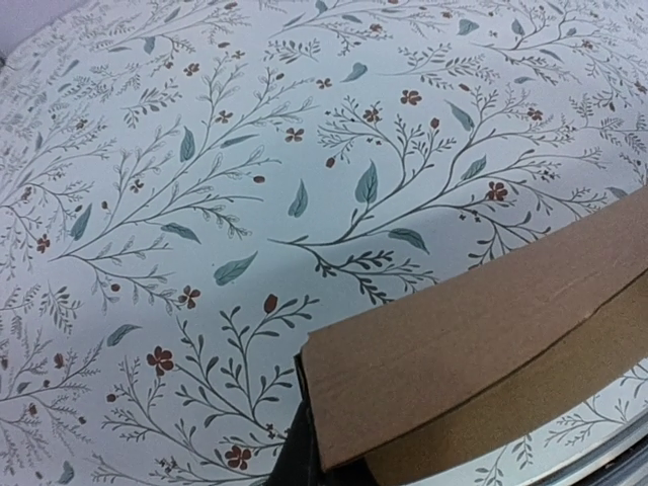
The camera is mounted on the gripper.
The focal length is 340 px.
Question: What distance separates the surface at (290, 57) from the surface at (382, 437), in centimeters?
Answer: approx. 28.7 centimeters

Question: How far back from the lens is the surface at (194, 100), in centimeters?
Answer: approx. 26.4 centimeters

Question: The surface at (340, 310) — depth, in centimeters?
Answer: approx. 19.6 centimeters

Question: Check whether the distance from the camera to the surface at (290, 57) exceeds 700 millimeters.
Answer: no

